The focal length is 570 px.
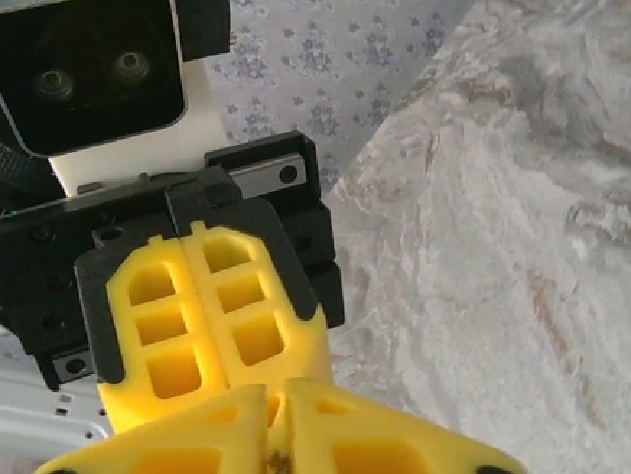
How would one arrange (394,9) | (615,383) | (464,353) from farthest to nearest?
(394,9), (464,353), (615,383)

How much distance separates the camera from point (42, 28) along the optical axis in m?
0.113

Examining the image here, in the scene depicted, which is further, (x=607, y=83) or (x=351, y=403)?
(x=607, y=83)

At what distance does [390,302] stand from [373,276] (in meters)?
0.042

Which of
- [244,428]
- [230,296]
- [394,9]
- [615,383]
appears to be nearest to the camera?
[244,428]

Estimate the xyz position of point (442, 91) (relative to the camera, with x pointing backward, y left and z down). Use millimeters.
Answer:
(-629, -141, -162)

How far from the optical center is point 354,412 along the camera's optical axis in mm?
80

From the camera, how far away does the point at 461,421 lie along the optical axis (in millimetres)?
428

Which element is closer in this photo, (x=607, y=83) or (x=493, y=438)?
(x=493, y=438)

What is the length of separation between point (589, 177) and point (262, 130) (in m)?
0.397

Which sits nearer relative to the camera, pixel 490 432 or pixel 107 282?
pixel 107 282

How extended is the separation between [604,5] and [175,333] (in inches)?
21.33

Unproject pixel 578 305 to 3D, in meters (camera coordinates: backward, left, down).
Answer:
(-0.404, -0.179, 0.046)

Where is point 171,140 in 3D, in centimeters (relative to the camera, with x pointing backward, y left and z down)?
(-16.1, 4.2, -2.8)

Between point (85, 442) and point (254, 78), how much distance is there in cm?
45.1

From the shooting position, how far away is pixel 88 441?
399 mm

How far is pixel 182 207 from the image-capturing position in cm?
13.8

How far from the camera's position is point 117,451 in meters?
0.069

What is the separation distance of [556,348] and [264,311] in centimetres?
33.9

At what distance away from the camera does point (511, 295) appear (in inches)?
17.56

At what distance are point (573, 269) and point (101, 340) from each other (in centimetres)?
38.1

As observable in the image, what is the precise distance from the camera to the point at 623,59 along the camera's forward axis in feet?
1.545

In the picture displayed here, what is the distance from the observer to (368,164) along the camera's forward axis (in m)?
0.670
